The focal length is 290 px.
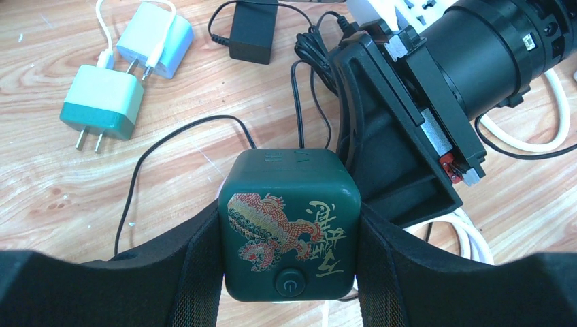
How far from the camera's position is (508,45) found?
0.436 ft

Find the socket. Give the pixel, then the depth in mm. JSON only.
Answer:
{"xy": [288, 224], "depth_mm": 112}

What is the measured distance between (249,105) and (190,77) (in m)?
0.05

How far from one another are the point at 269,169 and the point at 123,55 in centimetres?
18.7

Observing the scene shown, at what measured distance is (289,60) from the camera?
0.27 meters

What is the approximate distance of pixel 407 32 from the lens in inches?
4.84

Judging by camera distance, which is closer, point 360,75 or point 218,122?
point 360,75

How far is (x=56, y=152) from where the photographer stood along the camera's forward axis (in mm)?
216

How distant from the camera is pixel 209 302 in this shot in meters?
0.11

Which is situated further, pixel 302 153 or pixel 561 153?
pixel 561 153

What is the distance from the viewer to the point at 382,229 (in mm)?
103

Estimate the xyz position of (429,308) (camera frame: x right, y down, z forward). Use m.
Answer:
(0.030, 0.032, 0.065)

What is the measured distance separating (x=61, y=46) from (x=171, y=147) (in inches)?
4.79

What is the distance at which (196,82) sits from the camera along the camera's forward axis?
246 millimetres

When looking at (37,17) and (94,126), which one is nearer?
(94,126)

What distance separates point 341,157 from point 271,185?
93 millimetres

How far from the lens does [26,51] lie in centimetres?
22.9

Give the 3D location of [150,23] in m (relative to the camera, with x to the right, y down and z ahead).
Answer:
(-0.109, -0.109, 0.221)

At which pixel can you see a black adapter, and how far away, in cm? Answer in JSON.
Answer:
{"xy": [254, 30], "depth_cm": 23.8}
